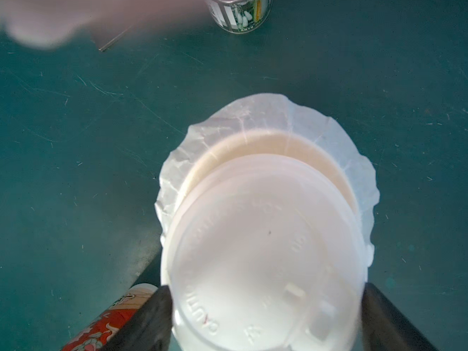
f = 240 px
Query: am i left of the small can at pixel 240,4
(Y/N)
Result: N
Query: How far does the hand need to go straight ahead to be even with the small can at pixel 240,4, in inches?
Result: 8.0 in in the pointing direction.
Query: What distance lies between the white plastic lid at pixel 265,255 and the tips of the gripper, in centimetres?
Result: 2.3 cm.
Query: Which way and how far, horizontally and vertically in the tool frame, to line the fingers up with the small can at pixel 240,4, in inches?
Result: Shift 0.8 in left and 4.7 in up.
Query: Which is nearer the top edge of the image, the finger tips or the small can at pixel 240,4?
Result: The small can at pixel 240,4 is nearer the top of the image than the finger tips.
